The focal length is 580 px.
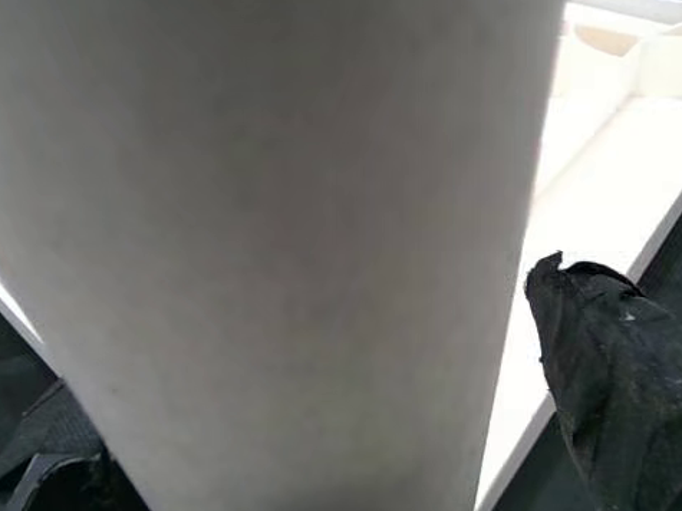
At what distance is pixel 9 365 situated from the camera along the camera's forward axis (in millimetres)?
209

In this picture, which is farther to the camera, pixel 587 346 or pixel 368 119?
pixel 587 346

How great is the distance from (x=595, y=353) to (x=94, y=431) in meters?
0.061

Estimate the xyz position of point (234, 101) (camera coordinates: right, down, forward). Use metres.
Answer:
(-0.007, -0.010, 0.037)

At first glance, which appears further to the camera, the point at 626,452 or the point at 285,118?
the point at 626,452

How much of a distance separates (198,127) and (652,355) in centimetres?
5.9

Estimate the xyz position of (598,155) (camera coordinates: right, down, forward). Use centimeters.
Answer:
(11.9, -4.7, 27.0)

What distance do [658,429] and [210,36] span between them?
62 mm

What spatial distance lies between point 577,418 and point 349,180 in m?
0.056

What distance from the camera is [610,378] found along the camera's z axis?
2.86 inches

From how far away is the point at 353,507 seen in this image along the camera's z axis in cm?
5.9

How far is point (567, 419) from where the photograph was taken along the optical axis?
0.083 metres

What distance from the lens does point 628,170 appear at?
0.261m

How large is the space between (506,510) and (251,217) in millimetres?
143

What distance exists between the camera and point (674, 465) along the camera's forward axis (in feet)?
0.210

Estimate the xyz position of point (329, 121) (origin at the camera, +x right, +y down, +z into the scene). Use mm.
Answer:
(-1, -9, 39)

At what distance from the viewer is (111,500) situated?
6.4cm

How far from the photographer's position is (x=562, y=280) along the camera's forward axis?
8.8cm

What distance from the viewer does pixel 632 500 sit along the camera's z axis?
2.74 inches
